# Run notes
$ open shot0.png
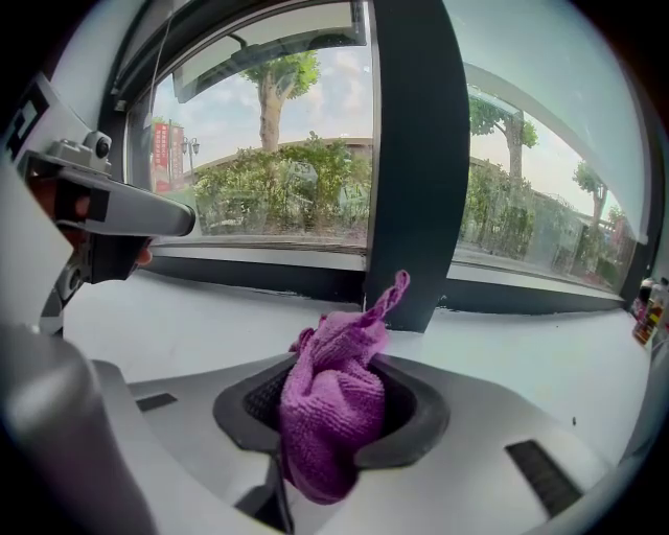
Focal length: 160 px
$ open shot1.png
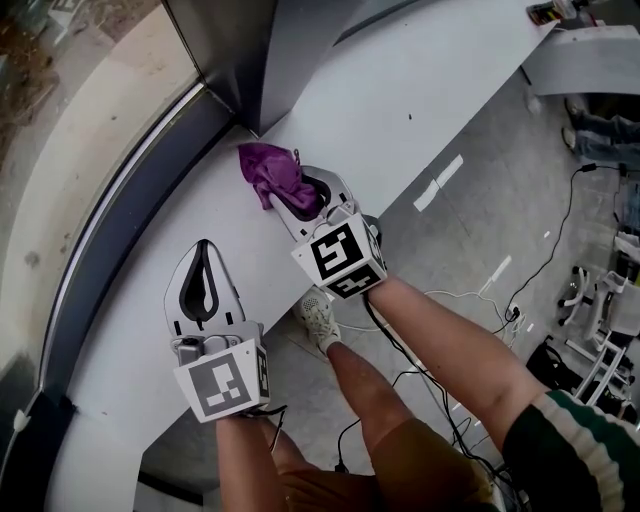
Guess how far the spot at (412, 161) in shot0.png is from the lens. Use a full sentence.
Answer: The camera is separated from the spot at (412, 161) in shot0.png by 99 mm.
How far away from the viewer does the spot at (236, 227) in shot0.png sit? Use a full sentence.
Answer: The spot at (236, 227) in shot0.png is at a depth of 296 mm.
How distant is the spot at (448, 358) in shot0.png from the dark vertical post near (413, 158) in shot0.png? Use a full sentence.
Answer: The straight-line distance between the dark vertical post near (413, 158) in shot0.png and the spot at (448, 358) in shot0.png is 189 mm.
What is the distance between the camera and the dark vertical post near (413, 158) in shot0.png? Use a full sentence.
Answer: The range from the camera to the dark vertical post near (413, 158) in shot0.png is 97 mm.
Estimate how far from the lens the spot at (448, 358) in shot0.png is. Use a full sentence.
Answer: The spot at (448, 358) in shot0.png is at a depth of 131 mm.
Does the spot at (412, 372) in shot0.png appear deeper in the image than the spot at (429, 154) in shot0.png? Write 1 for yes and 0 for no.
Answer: 0
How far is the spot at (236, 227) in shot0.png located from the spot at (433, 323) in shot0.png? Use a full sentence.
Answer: The straight-line distance between the spot at (236, 227) in shot0.png and the spot at (433, 323) in shot0.png is 388 mm.
